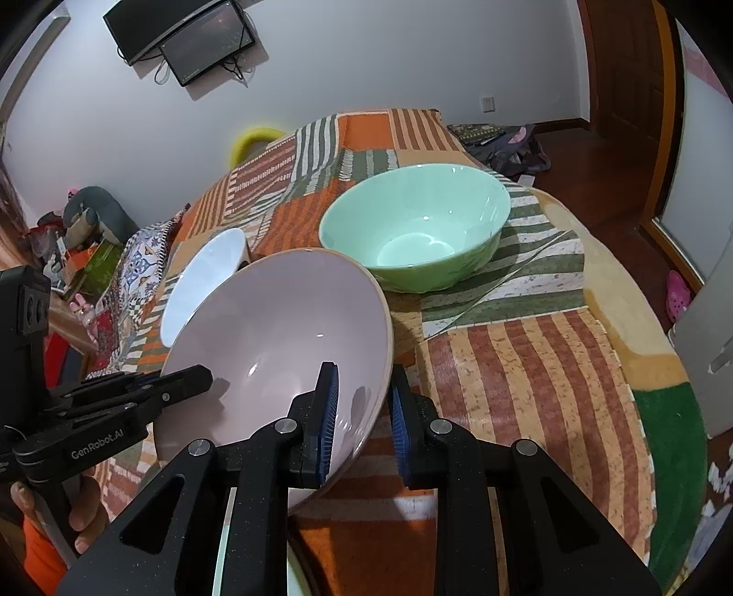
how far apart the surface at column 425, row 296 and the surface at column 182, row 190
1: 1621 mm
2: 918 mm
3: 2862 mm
1
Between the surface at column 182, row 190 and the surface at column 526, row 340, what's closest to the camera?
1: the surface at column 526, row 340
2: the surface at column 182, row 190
1
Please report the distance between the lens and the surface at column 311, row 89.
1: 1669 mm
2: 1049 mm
2
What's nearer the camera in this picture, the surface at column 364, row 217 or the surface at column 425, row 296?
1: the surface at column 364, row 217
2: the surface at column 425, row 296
2
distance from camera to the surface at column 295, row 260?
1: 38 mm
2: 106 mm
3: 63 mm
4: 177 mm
4
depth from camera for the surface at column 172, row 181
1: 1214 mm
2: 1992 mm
1
